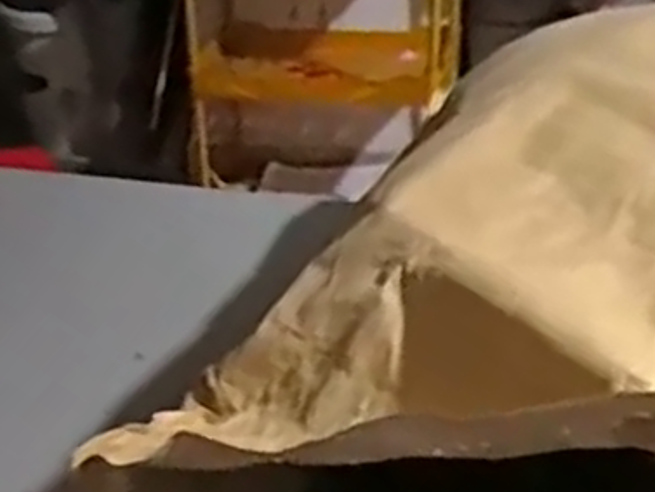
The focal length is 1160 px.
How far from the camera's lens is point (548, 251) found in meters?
0.523

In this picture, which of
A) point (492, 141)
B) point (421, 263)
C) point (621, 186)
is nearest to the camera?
point (421, 263)

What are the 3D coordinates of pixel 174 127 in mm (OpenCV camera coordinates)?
(-305, -236, 2321)

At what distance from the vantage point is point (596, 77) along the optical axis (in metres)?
0.661

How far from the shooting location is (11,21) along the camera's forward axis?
2392 millimetres

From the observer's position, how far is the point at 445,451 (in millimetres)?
391

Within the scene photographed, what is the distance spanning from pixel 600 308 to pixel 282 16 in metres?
1.704

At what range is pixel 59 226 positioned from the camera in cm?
124.0

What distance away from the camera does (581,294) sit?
19.07 inches

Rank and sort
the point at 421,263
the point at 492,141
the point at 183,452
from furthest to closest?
the point at 492,141, the point at 421,263, the point at 183,452

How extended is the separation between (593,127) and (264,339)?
20.3cm

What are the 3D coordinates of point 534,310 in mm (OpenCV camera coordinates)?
(78, 25, 463)

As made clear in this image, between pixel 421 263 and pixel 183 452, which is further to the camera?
pixel 421 263

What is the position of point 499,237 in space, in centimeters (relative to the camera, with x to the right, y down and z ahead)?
(7.5, -0.3, 53.2)

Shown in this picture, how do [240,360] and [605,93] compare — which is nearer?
[240,360]

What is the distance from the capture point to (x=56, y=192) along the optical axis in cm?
122.9

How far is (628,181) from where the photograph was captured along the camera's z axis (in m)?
0.556

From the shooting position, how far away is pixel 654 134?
0.583 metres

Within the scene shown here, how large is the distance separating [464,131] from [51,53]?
2030mm

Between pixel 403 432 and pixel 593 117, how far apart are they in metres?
0.284

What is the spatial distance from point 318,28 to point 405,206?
1.679 meters

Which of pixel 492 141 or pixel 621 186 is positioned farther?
pixel 492 141

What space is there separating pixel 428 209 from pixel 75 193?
2.445ft
